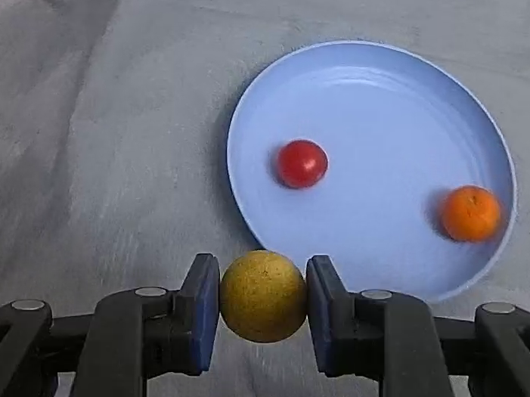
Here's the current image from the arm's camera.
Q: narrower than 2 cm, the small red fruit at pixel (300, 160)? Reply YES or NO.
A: NO
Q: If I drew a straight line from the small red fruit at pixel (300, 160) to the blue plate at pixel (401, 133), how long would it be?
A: ~8.6 cm
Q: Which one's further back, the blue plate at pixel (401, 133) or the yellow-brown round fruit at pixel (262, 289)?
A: the blue plate
